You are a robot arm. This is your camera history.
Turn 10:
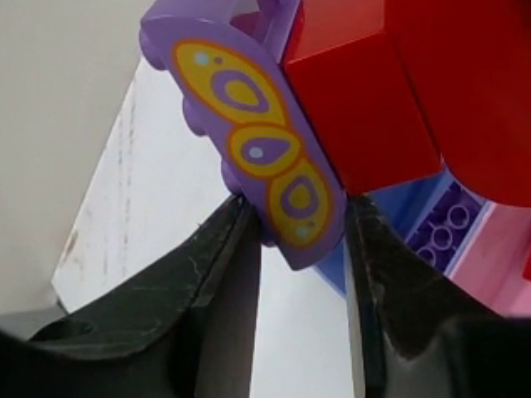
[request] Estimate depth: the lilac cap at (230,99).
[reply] Approx. 11.9 centimetres.
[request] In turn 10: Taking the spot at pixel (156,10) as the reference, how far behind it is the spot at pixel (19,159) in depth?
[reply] Approx. 48.8 centimetres.
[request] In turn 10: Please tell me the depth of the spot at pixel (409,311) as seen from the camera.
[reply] Approx. 8.0 centimetres.
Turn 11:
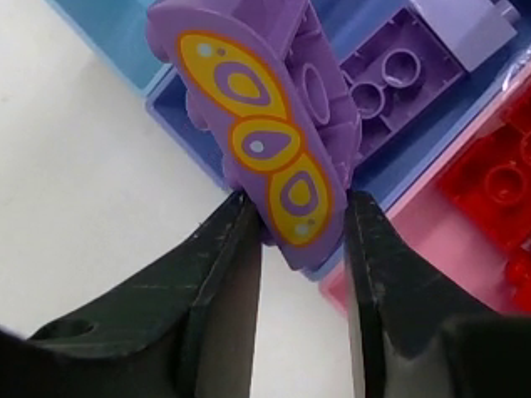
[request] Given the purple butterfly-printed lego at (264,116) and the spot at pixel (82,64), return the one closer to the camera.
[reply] The purple butterfly-printed lego at (264,116).
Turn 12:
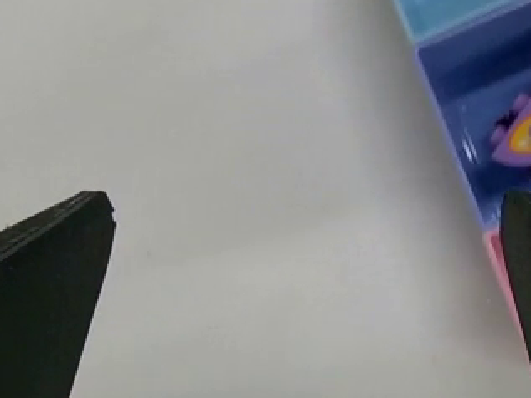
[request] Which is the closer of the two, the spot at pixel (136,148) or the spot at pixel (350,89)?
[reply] The spot at pixel (350,89).
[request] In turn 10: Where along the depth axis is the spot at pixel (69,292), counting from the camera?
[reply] Approx. 69.3 centimetres.
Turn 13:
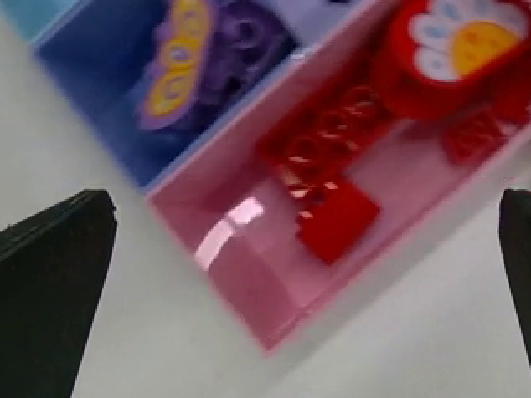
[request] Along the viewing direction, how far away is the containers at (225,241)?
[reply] Approx. 28.4 centimetres.
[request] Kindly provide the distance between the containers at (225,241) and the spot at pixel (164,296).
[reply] Approx. 5.7 centimetres.
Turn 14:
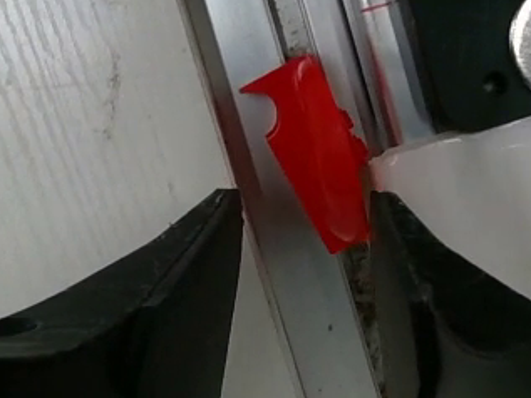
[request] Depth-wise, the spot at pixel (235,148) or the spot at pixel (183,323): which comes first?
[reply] The spot at pixel (183,323).
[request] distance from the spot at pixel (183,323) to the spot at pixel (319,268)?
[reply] Approx. 8.7 centimetres.
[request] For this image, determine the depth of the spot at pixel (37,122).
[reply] Approx. 15.5 centimetres.
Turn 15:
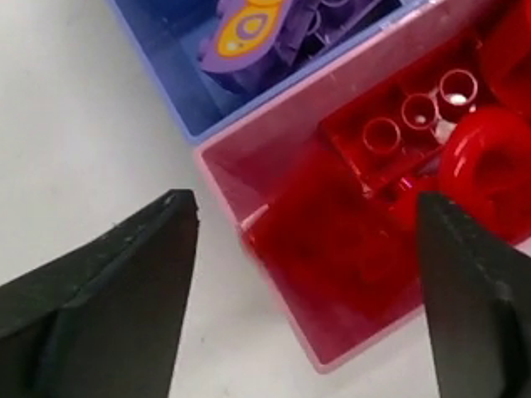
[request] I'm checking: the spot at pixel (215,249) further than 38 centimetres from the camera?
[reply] No.
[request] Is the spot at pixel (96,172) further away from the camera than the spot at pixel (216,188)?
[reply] Yes.
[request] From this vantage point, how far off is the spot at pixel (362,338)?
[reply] Approx. 18.2 centimetres.
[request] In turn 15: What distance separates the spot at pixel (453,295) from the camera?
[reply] Approx. 10.6 centimetres.
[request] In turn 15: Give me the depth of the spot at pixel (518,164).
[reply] Approx. 21.3 centimetres.
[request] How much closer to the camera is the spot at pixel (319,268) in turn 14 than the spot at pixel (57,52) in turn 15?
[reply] 10.5 centimetres.
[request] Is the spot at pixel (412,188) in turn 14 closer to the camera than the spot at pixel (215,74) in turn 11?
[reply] No.
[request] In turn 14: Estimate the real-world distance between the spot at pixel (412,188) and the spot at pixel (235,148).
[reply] Approx. 4.6 centimetres.
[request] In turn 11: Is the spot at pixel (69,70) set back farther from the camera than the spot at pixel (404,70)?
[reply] Yes.
